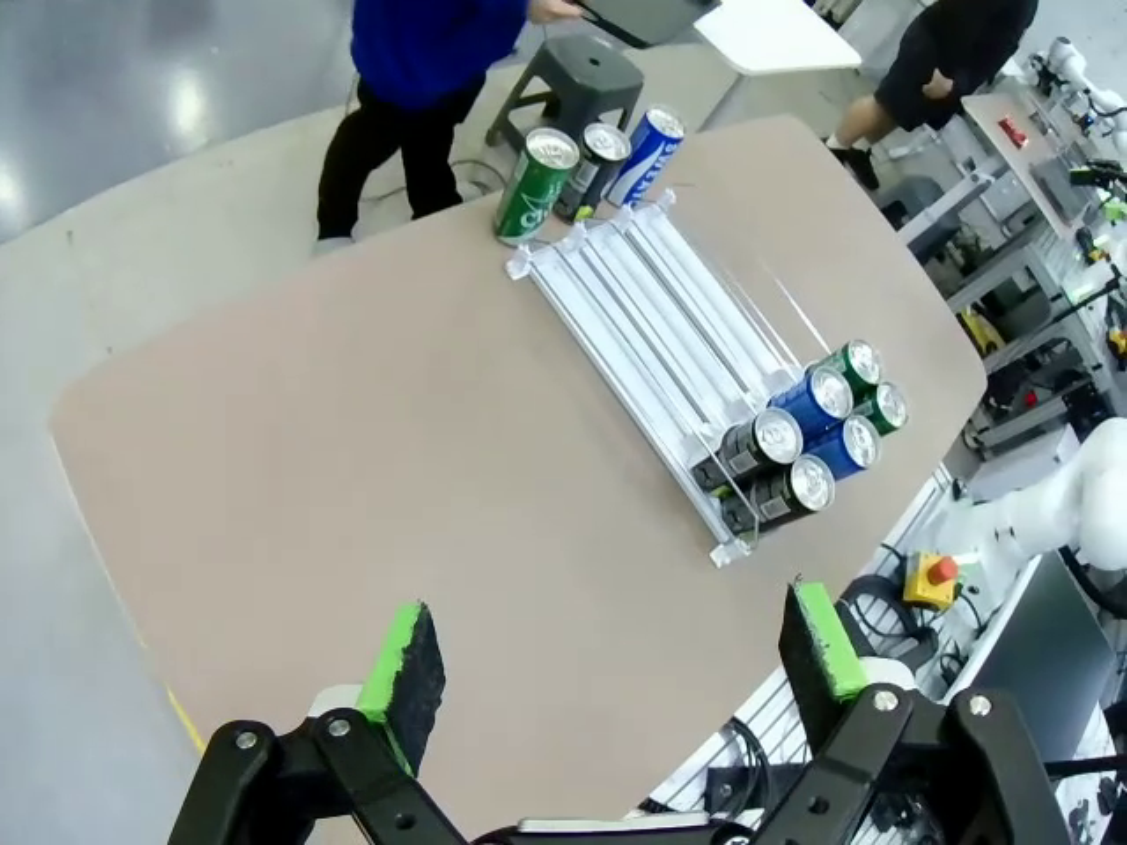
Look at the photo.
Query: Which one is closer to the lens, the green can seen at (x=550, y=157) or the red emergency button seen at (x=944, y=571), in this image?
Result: The green can.
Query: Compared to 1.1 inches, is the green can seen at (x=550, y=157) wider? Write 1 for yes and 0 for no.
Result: 1
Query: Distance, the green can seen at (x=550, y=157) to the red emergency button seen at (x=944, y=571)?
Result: 77.2 centimetres.
